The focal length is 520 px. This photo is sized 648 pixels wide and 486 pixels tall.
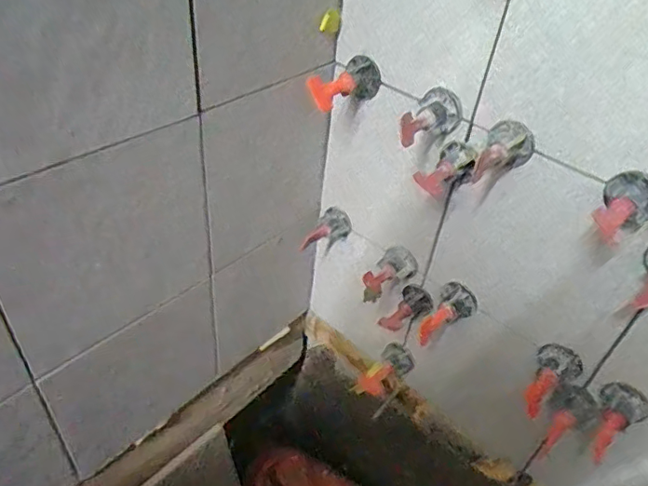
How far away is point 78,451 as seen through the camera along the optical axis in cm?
42.8

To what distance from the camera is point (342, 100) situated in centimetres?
42.3

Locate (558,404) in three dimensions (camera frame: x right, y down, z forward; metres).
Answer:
(0.186, 0.128, 0.415)

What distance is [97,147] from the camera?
0.296 m

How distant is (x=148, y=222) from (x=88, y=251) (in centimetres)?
4.3

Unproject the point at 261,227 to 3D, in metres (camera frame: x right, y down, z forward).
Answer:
(-0.055, -0.014, 0.462)

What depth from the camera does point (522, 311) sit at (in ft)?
1.349

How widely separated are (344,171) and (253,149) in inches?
4.00

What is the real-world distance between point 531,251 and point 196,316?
27.7 centimetres

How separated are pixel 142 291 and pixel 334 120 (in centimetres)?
20.9

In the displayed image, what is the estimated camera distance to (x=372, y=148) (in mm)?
439

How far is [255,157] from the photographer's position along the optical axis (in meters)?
0.411

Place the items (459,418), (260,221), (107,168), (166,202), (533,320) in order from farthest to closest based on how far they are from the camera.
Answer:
(459,418)
(260,221)
(533,320)
(166,202)
(107,168)

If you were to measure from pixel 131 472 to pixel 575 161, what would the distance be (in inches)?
18.42

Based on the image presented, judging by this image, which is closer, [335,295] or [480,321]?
[480,321]

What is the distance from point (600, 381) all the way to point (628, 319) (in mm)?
62

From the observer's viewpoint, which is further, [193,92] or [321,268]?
[321,268]

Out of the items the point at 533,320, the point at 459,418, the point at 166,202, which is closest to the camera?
the point at 166,202

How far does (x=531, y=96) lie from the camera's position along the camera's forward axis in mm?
331

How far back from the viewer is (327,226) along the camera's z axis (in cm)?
49.5

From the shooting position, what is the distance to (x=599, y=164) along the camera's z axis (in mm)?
322

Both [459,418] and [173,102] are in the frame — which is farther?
[459,418]

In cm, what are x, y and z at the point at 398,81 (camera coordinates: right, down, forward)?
(5.6, -12.2, 39.4)
